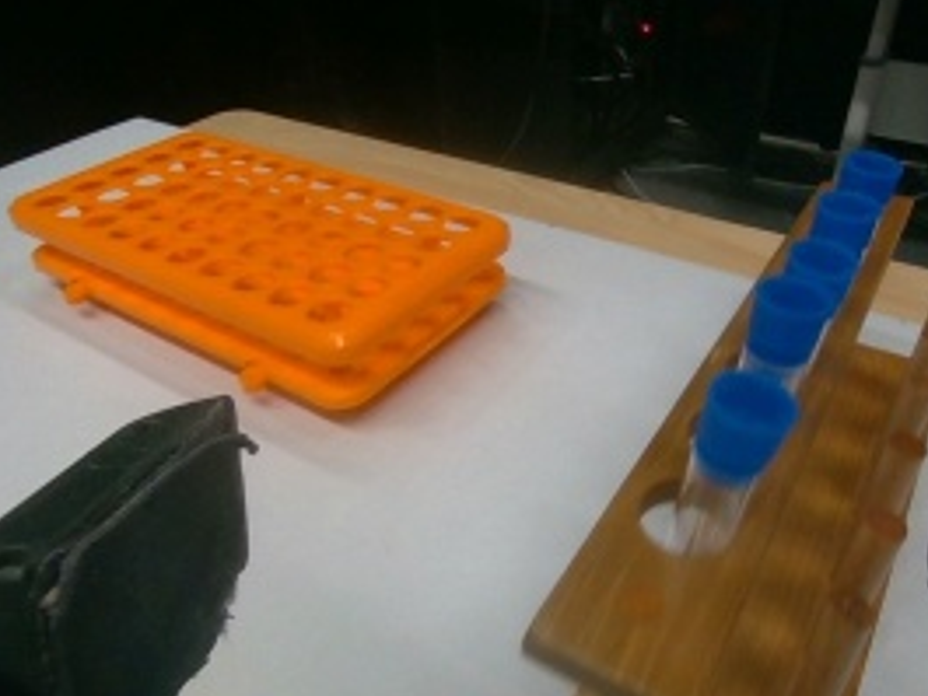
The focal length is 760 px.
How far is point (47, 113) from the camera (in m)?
1.18
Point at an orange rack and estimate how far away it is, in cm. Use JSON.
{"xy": [306, 271], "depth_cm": 33.1}
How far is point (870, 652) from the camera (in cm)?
23.5
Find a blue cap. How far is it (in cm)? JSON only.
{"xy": [751, 410], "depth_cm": 14.1}
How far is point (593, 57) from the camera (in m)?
1.79
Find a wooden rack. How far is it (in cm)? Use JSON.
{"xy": [709, 645], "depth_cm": 14.4}
